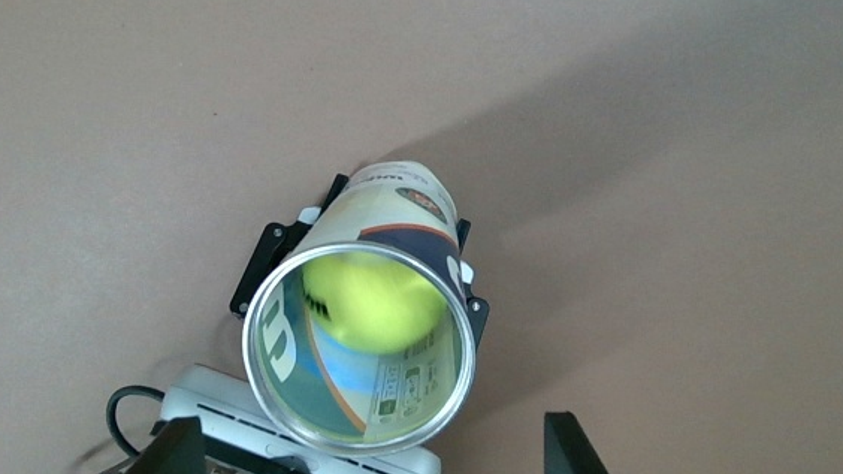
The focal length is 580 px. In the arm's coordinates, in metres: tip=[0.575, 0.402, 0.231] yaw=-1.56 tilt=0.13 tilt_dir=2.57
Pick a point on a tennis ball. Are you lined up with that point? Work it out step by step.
Tennis ball: at (374, 304)
Spot straight below the gripper: (397, 322)
Error right in the image ≈ -0.009 m
Error up in the image ≈ 0.007 m
Image right, in the arm's axes = (cos(yaw), sin(yaw)) = (cos(-1.56), sin(-1.56)) = (0.011, -1.000)
Image up, in the arm's axes = (-sin(yaw), cos(yaw)) = (1.000, 0.011)
Move = error right × image right + error up × image up = -0.009 × (0.011, -1.000) + 0.007 × (1.000, 0.011) = (0.007, 0.009) m
New position = tip + move = (0.575, 0.402) + (0.007, 0.009) = (0.582, 0.411) m
Distance to move = √(0.007² + 0.009²) = 0.011 m
Lined up (within 0.02 m)? 0.011 < 0.02, so yes
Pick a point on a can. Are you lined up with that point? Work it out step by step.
Can: at (347, 401)
Spot straight below the gripper: (397, 322)
Error right in the image ≈ -0.017 m
Error up in the image ≈ -0.025 m
Image right, in the arm's axes = (cos(yaw), sin(yaw)) = (cos(-1.56), sin(-1.56)) = (0.011, -1.000)
Image up, in the arm's axes = (-sin(yaw), cos(yaw)) = (1.000, 0.011)
Move = error right × image right + error up × image up = -0.017 × (0.011, -1.000) + (-0.025) × (1.000, 0.011) = (-0.025, 0.017) m
New position = tip + move = (0.575, 0.402) + (-0.025, 0.017) = (0.550, 0.419) m
Distance to move = √((-0.025)² + 0.017²) = 0.030 m
Lined up (within 0.02 m)? 0.030 ≥ 0.02, so no
